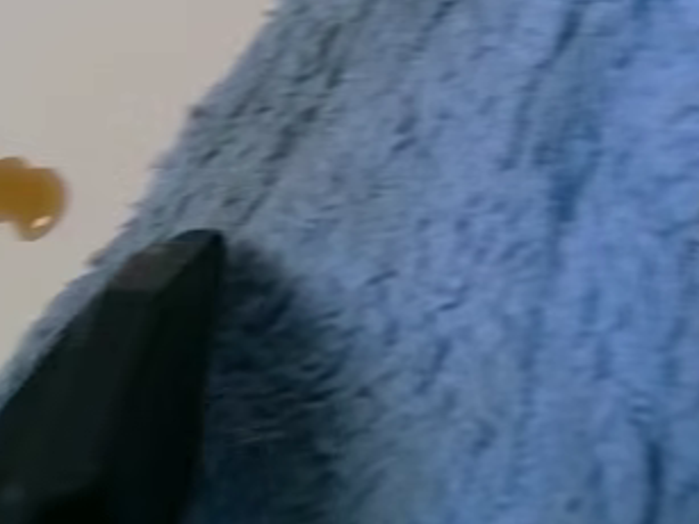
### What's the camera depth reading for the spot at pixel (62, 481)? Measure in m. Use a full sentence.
The depth of the spot at pixel (62, 481) is 0.073m.

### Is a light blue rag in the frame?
yes

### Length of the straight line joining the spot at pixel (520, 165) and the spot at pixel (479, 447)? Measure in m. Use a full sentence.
Going straight from the spot at pixel (520, 165) to the spot at pixel (479, 447) covers 0.035m.

